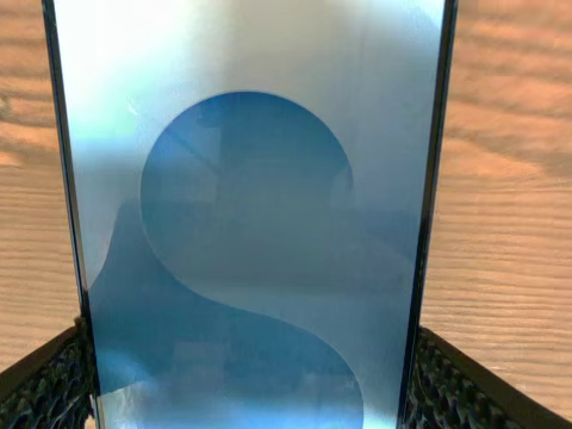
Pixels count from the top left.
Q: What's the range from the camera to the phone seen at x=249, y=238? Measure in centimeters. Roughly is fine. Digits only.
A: 8
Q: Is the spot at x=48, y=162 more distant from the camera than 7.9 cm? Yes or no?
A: Yes.
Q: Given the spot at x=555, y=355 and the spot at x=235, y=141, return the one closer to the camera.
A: spot at x=235, y=141
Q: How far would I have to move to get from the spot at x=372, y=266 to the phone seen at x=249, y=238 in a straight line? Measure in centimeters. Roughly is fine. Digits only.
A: 3
